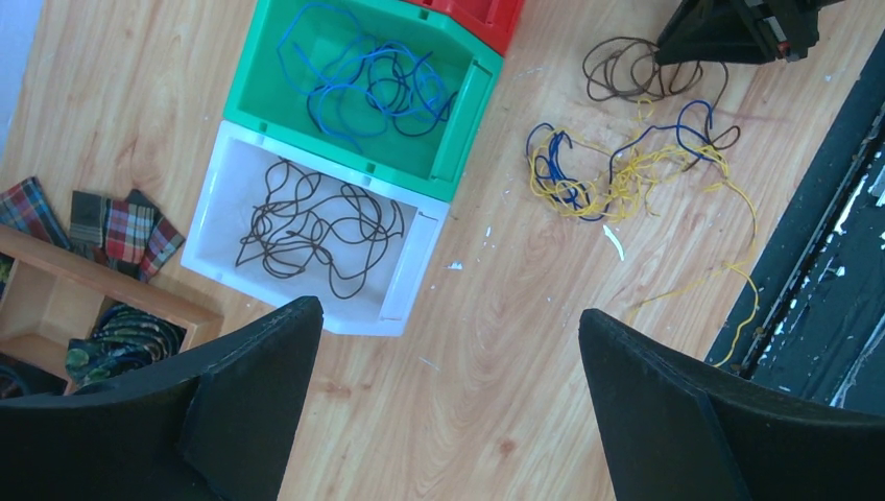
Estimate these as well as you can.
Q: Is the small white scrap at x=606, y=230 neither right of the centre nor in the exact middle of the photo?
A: no
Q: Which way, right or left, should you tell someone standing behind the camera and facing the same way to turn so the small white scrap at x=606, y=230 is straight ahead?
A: right
